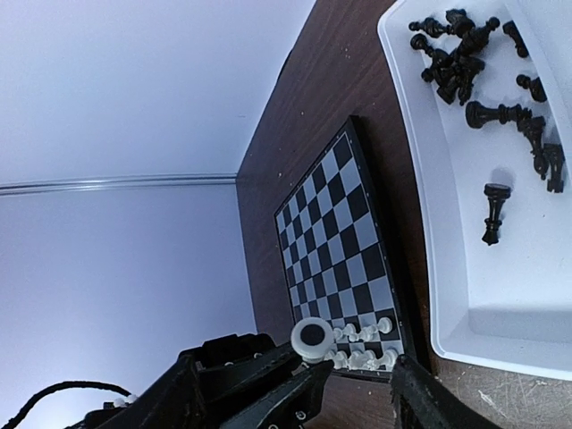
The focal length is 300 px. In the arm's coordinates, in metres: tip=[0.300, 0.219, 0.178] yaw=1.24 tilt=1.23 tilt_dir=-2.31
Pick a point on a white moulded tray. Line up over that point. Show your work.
White moulded tray: pixel (501, 297)
Where the gripper would land: (529, 290)
Gap right in the picture: about -0.021 m
Gap up in the picture: about -0.009 m
Picture right, in the arm's axes = (cos(yaw), sin(yaw)) = (cos(1.24), sin(1.24)) = (0.325, 0.946)
Picture up, in the arm's axes = (-sin(yaw), cos(yaw)) = (-0.946, 0.325)
Move = gap right * picture right + gap up * picture up = -0.021 * (0.325, 0.946) + (-0.009) * (-0.946, 0.325) = (0.002, -0.023) m
Target = tip + move = (0.300, 0.219) + (0.002, -0.023) = (0.302, 0.196) m
Length of the move = sqrt(0.002^2 + (-0.023)^2) = 0.023 m
Lined up already (within 0.02 m)? 0.023 >= 0.02, so no
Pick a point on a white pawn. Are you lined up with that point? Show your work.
White pawn: pixel (384, 323)
Where the gripper would land: (529, 290)
Gap right in the picture: about -0.129 m
Gap up in the picture: about -0.057 m
Picture right, in the arm's axes = (cos(yaw), sin(yaw)) = (cos(1.24), sin(1.24)) = (0.325, 0.946)
Picture up, in the arm's axes = (-sin(yaw), cos(yaw)) = (-0.946, 0.325)
Move = gap right * picture right + gap up * picture up = -0.129 * (0.325, 0.946) + (-0.057) * (-0.946, 0.325) = (0.012, -0.141) m
Target = tip + move = (0.300, 0.219) + (0.012, -0.141) = (0.312, 0.078) m
Length of the move = sqrt(0.012^2 + (-0.141)^2) = 0.142 m
Lined up (within 0.02 m)? 0.142 >= 0.02, so no
